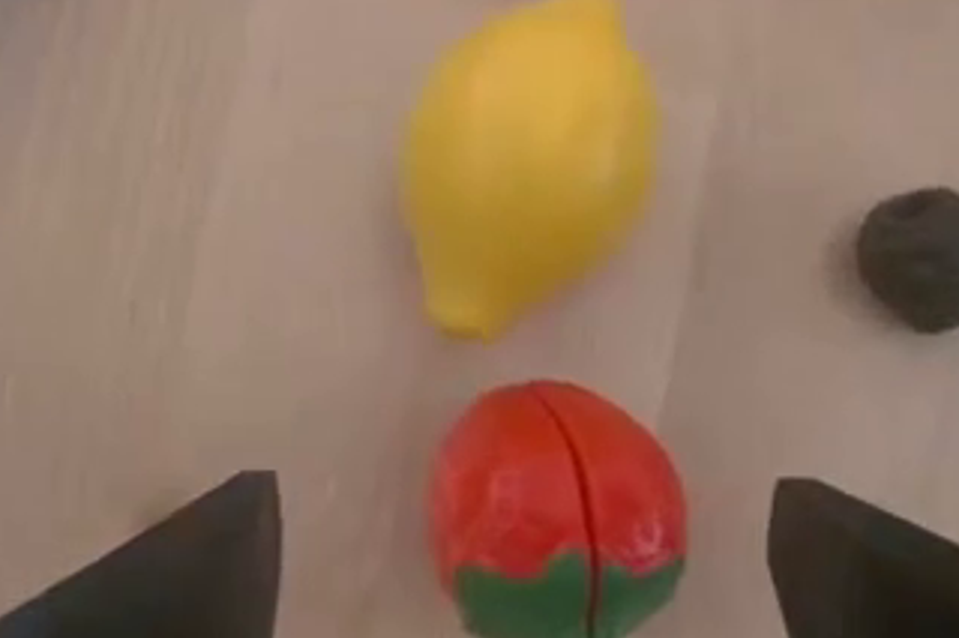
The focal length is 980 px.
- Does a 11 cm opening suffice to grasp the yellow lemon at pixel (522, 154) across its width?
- yes
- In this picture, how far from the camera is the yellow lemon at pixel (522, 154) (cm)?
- 15.0 cm
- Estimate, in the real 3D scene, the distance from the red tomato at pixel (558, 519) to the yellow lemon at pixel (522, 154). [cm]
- 5.6 cm
